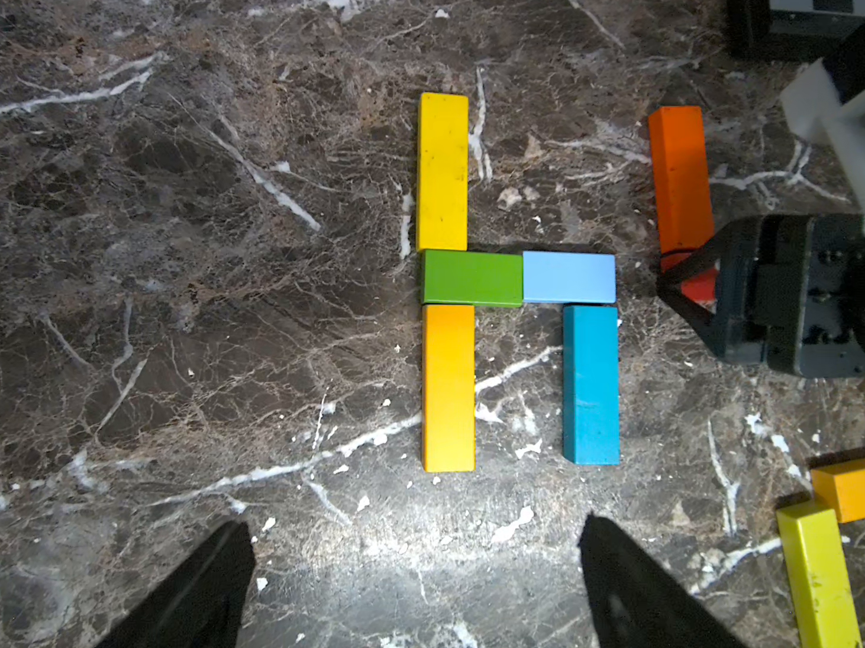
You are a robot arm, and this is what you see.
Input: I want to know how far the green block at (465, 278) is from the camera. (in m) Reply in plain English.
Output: From the lens, the green block at (465, 278) is about 0.237 m away.
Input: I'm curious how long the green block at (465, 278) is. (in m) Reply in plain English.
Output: The true length of the green block at (465, 278), not its pixel size, is 0.060 m.
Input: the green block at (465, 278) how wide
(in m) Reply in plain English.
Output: The green block at (465, 278) has a width of 0.029 m.
